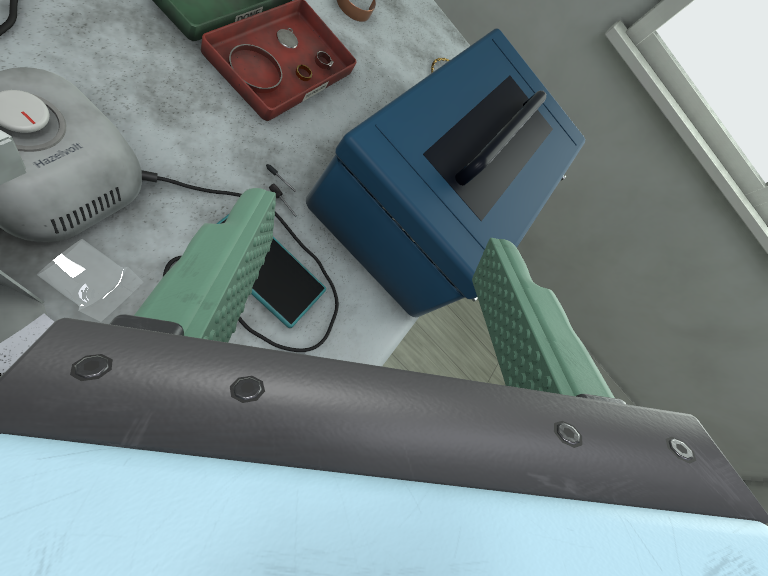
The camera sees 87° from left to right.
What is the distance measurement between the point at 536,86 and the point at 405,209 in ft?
1.17

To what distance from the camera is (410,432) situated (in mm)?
59

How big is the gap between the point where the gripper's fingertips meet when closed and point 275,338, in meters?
0.34

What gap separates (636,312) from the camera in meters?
1.73

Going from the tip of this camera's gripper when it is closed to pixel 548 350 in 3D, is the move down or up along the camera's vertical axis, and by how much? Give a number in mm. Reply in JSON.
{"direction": "down", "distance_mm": 34}

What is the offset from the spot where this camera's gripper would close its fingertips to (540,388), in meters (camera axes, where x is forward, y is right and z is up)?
(-0.052, 0.039, -0.043)

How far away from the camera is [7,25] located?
0.41 meters

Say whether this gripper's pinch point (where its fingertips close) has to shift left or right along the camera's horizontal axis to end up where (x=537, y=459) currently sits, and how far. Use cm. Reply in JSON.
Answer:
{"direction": "right", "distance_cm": 2.4}

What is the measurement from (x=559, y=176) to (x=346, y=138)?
1.074 feet

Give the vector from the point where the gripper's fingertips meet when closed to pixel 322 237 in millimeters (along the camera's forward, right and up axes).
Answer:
(375, -78, 47)

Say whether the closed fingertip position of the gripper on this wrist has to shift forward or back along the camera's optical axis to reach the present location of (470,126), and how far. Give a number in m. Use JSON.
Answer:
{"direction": "forward", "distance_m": 0.353}

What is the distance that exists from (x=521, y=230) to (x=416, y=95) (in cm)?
20.2

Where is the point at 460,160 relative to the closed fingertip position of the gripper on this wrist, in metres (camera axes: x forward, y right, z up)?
(0.324, 0.090, 0.130)

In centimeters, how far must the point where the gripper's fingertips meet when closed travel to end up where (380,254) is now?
34.9

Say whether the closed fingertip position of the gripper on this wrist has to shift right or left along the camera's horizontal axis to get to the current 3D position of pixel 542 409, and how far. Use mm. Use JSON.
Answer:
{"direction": "right", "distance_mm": 28}

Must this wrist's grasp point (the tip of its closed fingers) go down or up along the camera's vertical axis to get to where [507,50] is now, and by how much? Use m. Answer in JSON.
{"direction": "up", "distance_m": 0.332}

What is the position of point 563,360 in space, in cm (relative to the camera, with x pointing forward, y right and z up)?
(10.0, 4.4, -1.8)

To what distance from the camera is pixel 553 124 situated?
60.5 cm

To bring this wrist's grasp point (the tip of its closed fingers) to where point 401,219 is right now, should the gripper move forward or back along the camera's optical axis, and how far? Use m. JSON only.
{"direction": "forward", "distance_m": 0.284}

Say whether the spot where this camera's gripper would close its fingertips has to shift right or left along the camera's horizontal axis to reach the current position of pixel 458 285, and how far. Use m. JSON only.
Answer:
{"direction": "right", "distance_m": 0.084}
